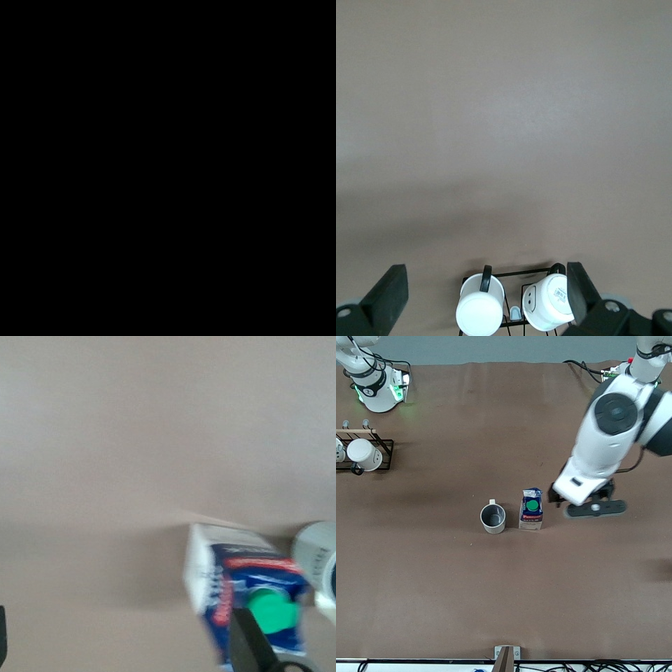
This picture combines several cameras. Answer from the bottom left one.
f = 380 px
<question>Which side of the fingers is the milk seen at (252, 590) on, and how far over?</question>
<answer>right: 8.9 centimeters</answer>
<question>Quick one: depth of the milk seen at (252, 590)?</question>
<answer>approximately 27.2 centimeters</answer>
